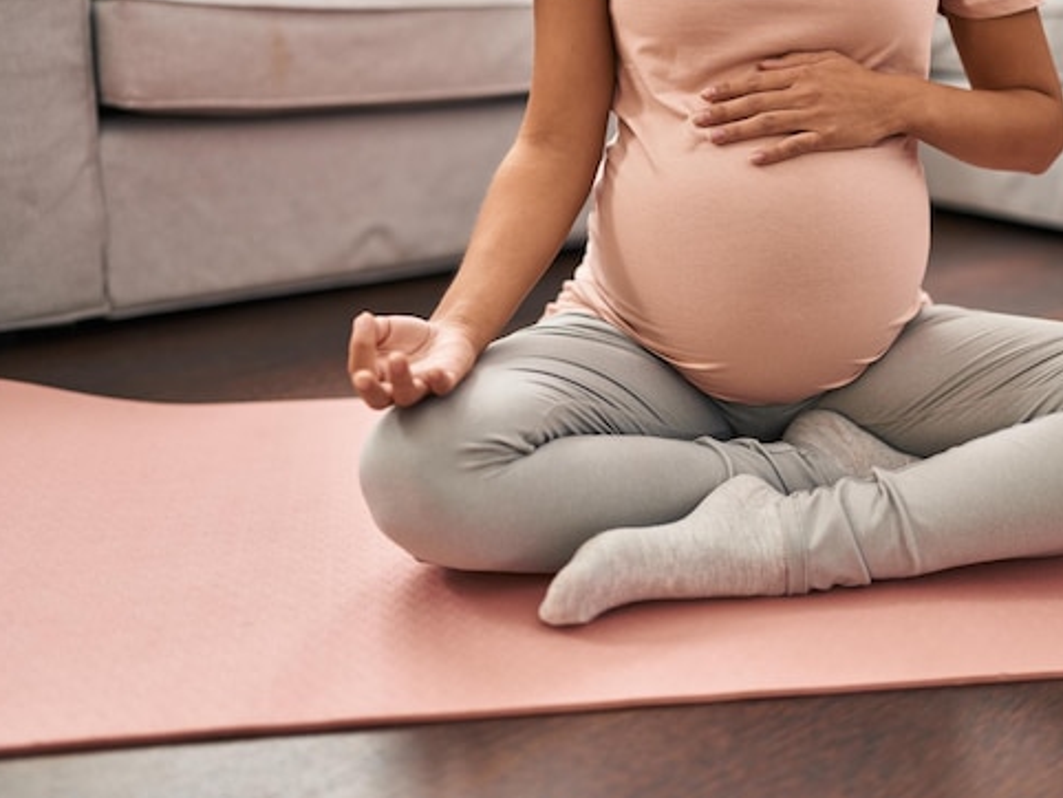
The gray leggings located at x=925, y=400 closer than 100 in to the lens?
Yes
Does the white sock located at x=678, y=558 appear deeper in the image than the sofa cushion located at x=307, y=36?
No
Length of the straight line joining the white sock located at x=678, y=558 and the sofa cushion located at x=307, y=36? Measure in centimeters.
117.3 cm
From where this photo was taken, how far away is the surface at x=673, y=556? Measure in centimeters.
149.2 cm
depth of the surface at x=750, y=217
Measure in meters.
1.547 m
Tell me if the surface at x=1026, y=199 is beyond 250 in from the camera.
No
